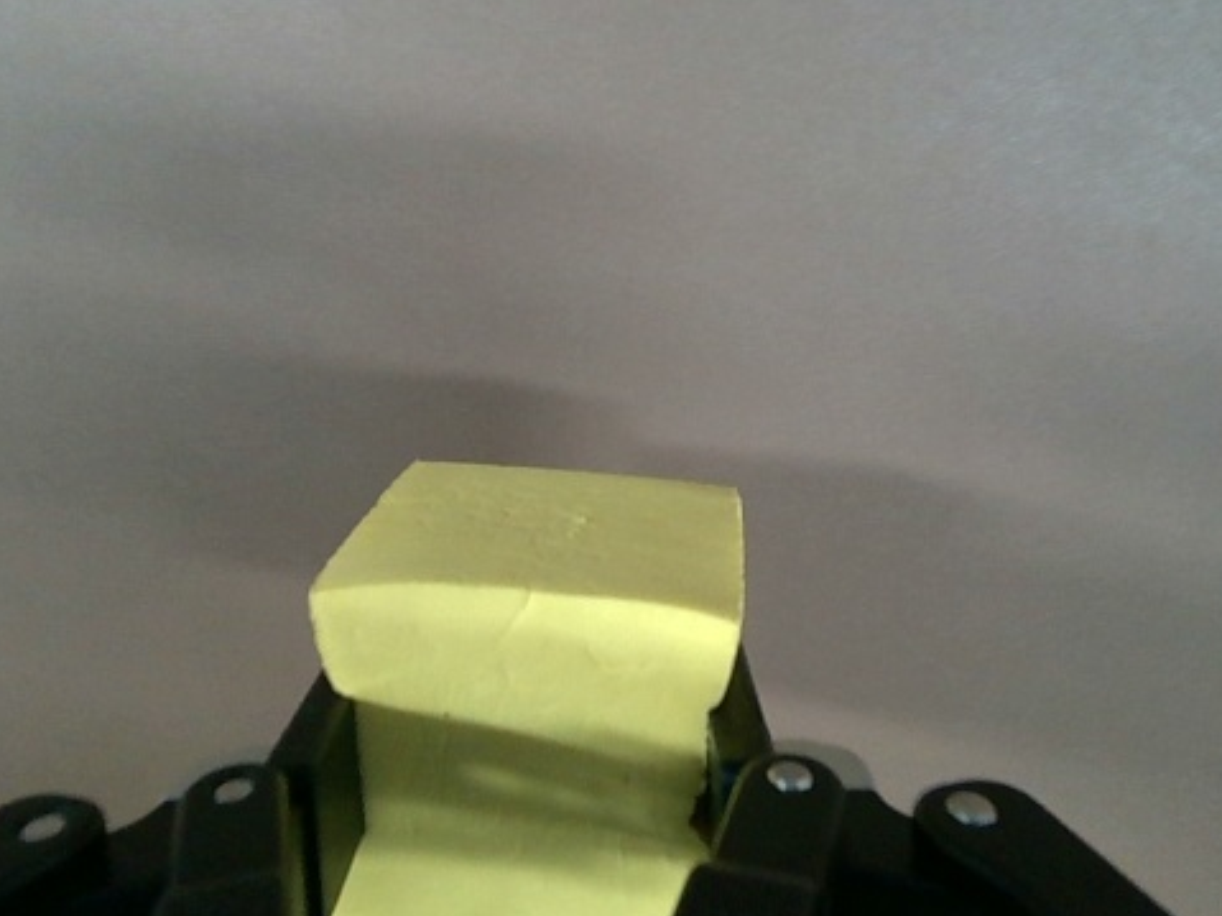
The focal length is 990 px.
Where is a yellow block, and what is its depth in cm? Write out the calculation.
Location: (526, 628)
Edge pixels: (358, 700), (718, 700)
Size in the image = 718 - 358 = 360 px
True size ≈ 4.9 cm
Distance from the camera = focal length * true size / size in the image = 990 * 4.9 / 360 = 13.5 cm
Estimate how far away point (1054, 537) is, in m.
0.262
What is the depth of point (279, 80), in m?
0.261
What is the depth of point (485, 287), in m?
0.266
